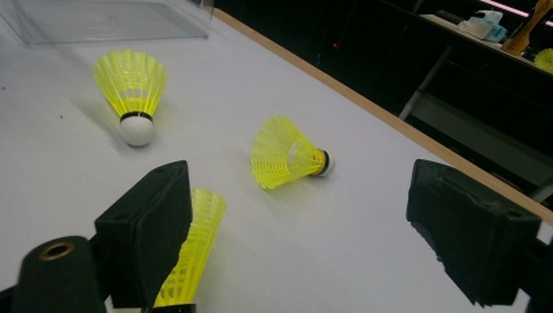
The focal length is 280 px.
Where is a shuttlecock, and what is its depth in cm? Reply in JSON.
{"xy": [129, 72], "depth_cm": 25.2}
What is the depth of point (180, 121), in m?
0.29
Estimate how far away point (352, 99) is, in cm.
50.3
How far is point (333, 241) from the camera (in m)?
0.23
